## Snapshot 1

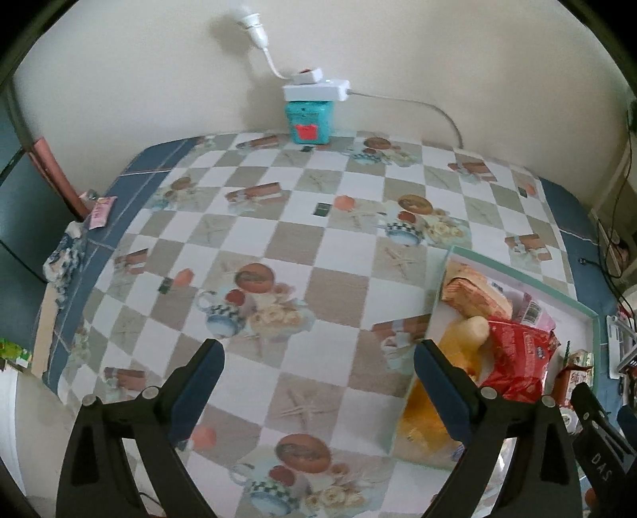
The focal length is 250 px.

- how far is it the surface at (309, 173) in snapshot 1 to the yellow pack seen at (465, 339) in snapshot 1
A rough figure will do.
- 32 cm
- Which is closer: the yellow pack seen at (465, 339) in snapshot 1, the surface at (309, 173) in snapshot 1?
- the yellow pack seen at (465, 339) in snapshot 1
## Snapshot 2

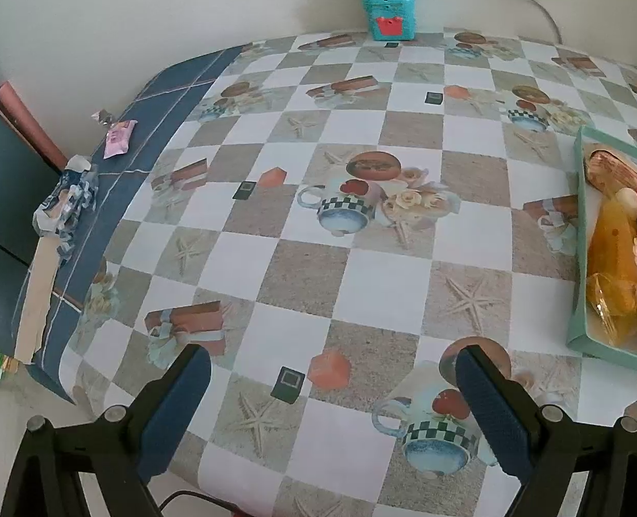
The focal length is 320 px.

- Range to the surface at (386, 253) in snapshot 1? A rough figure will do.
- 28 cm
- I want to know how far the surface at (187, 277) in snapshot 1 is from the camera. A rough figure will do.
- 29 cm
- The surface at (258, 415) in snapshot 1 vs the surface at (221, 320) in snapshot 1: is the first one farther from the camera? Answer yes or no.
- no
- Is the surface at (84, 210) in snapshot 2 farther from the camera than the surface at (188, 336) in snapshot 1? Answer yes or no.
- yes
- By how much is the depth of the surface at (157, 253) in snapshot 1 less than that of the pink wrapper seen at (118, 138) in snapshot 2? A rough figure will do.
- 12 cm
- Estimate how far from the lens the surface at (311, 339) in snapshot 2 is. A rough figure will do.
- 23 cm
